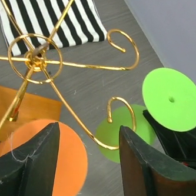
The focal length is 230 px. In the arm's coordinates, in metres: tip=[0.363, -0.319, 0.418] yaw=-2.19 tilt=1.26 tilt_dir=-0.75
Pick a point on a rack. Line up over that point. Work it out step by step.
Rack: at (34, 57)
Where the gripper would land: (19, 168)
Offset right in the image: about -0.029 m, ignoring height (the point only appears right of the landing spot because of the viewpoint)
Offset up in the image: about 0.090 m
Image right, in the arm's axes = (cos(yaw), sin(yaw)) = (cos(-2.19), sin(-2.19)) = (-0.580, -0.814)
Image up, in the arm's axes = (-sin(yaw), cos(yaw)) = (0.814, -0.580)
Move = offset right * image right + offset up * image up = -0.029 * (-0.580, -0.814) + 0.090 * (0.814, -0.580) = (0.090, -0.029) m
Target = tip + move = (0.363, -0.319) + (0.090, -0.029) = (0.453, -0.348) m
Length of the move = sqrt(0.090^2 + (-0.029)^2) = 0.095 m
Lined up already (within 0.02 m)? 0.095 >= 0.02, so no
